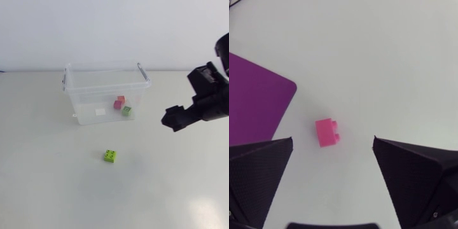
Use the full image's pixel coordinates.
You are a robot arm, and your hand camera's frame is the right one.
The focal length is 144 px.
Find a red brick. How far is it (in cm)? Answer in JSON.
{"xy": [326, 132], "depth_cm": 16.5}
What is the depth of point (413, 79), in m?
0.20
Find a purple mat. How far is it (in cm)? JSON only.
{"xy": [239, 101], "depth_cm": 21.8}
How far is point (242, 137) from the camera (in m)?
0.20
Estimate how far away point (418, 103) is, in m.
0.19
